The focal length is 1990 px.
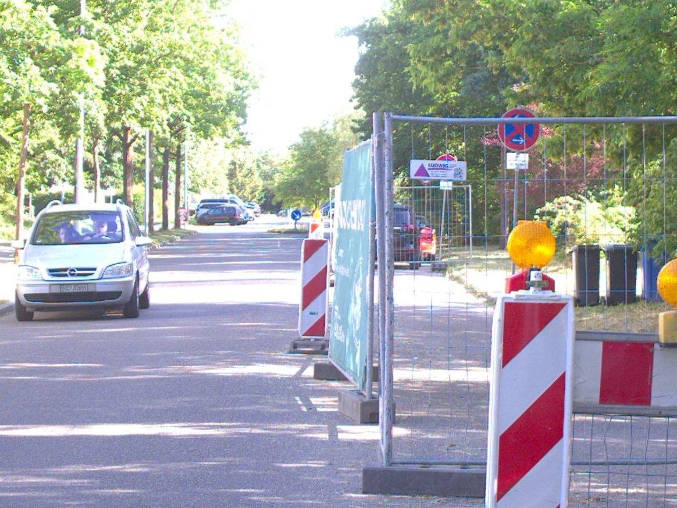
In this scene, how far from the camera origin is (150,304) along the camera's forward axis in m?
27.7

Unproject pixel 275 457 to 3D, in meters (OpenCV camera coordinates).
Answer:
(-0.38, 1.22, 12.04)

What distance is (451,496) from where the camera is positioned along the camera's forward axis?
1040 cm

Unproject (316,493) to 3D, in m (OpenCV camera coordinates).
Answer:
(-0.11, 1.26, 10.57)

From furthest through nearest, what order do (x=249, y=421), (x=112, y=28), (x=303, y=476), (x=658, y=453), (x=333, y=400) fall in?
(x=112, y=28) → (x=333, y=400) → (x=249, y=421) → (x=658, y=453) → (x=303, y=476)

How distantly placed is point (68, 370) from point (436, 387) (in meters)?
3.65

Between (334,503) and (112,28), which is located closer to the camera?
(334,503)

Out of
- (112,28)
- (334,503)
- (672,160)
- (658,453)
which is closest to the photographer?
(334,503)

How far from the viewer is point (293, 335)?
75.5 ft

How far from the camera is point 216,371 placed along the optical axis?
18.2 meters

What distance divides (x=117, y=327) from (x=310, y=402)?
9.82 metres

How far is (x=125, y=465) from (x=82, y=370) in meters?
6.74

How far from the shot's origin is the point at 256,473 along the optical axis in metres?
11.2

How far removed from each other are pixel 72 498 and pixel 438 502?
1909 millimetres

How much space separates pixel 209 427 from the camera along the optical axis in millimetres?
13672

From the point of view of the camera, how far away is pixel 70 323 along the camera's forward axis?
86.4 feet

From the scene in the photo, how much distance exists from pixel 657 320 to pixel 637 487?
41.8ft

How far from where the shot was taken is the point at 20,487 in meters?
10.8

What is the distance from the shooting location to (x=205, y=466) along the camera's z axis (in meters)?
11.6

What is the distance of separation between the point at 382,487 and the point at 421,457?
175 centimetres

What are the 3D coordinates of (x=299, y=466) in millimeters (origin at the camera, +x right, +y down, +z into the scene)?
(-228, 1237, 11673)

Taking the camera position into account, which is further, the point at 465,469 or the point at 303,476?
the point at 303,476
